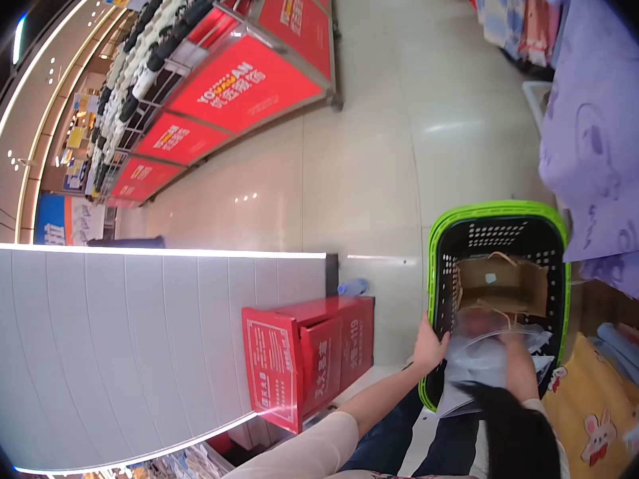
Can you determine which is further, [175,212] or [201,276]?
[175,212]

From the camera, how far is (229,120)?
131.0 cm

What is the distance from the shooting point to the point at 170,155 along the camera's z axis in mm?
1655

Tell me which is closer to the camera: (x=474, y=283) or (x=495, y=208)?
(x=495, y=208)

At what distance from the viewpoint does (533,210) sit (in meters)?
0.396

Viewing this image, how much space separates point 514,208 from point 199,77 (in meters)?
1.315

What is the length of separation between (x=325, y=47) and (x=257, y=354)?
1451 mm

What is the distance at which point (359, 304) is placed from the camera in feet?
3.119

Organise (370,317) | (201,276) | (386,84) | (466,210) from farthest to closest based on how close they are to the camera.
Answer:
(386,84), (370,317), (201,276), (466,210)

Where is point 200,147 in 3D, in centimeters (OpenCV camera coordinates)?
(-90.6, -70.5, 161.7)

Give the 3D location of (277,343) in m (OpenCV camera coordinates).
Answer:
(-0.112, 0.274, 0.600)

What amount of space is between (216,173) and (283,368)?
1.690 meters

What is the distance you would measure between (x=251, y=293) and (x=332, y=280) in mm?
463

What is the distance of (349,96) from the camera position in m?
1.205

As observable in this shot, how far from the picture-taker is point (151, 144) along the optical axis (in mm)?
1422

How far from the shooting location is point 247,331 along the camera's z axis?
653mm

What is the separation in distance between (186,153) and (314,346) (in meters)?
1.785

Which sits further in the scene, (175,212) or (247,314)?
(175,212)

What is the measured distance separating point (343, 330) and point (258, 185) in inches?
42.32

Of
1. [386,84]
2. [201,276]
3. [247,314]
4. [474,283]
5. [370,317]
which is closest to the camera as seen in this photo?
[201,276]

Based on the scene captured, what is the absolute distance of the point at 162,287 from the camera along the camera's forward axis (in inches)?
19.08

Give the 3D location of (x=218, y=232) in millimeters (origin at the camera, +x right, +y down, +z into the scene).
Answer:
(-786, -57, 1798)

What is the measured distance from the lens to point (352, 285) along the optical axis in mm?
989
